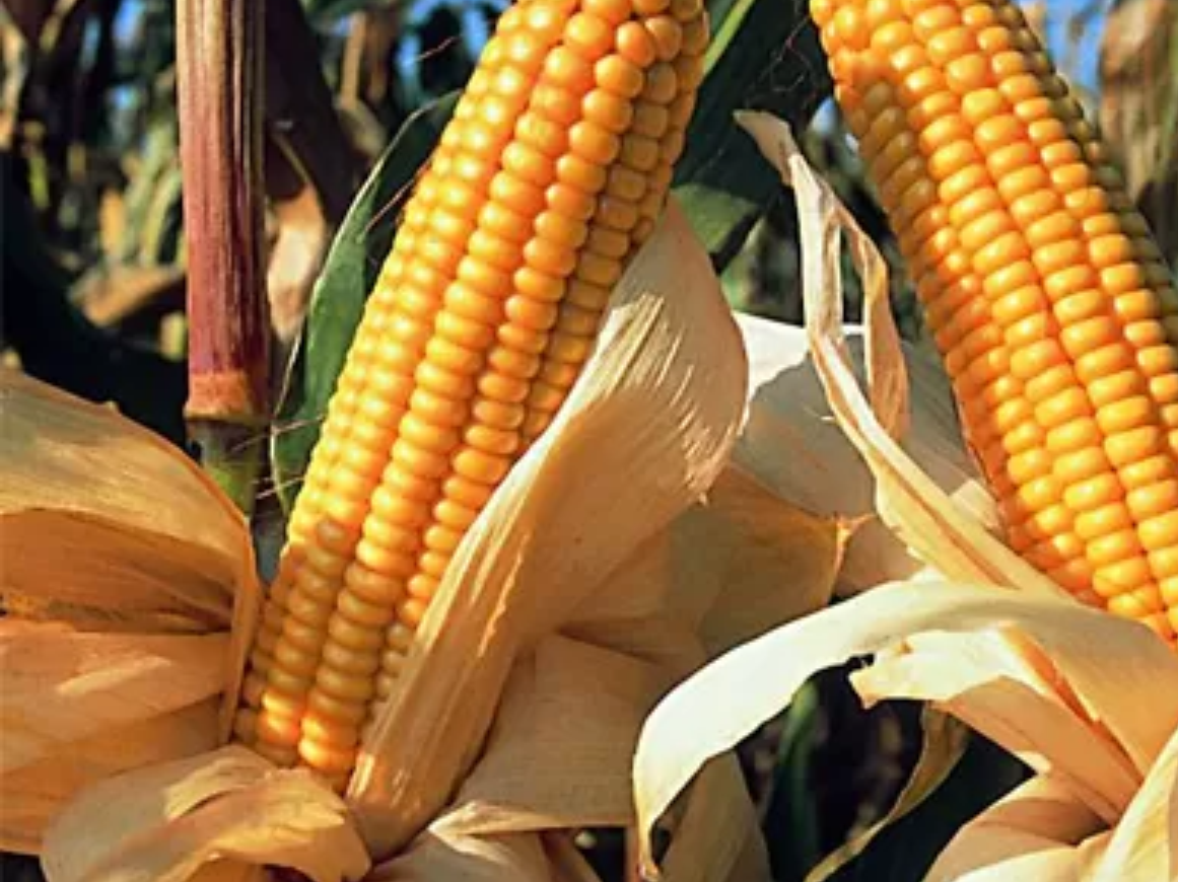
From where this photo was taken, how far away is the dry leaf at column 549, row 545? No need to be exact. Say it as you would aloud.
sixty-four centimetres
